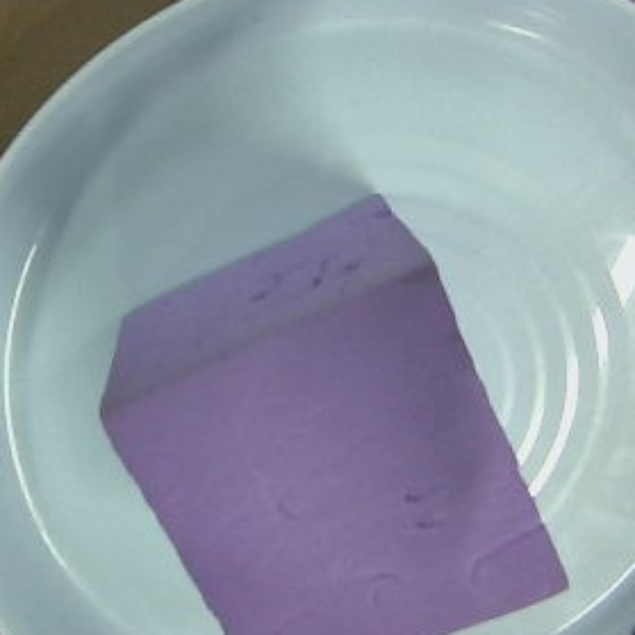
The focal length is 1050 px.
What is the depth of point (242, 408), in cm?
17.7
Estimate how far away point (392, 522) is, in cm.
18.1
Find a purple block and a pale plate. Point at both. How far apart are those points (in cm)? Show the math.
Purple block: at (331, 474), depth: about 17.9 cm
Pale plate: at (171, 146), depth: about 22.0 cm
Difference across the image: about 6.7 cm
Depth difference = 22.0 - 17.9 = 4.1 cm
Total distance = sqrt(difference across the image^2 + depth difference^2) = sqrt(6.7^2 + 4.1^2) = 7.9 cm
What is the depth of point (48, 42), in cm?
21.8
